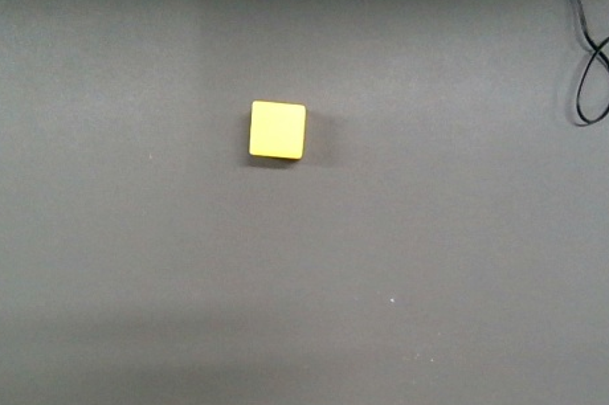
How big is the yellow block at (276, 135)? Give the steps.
True size: about 4.9 cm
Edge pixels: (275, 157), (279, 104)
Size in the image = sqrt((279 - 275)^2 + (157 - 104)^2) = 53 px
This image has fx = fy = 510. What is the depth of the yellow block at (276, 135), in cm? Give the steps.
Depth = focal length * true size / size in the image = 510 * 4.9 / 53 = 47.2 cm
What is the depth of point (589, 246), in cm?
56.2
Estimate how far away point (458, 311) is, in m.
0.578
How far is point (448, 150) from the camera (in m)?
0.541
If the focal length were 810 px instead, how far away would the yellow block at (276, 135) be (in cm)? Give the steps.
Depth = focal length * true size / size in the image = 810 * 4.9 / 53 = 74.9 cm
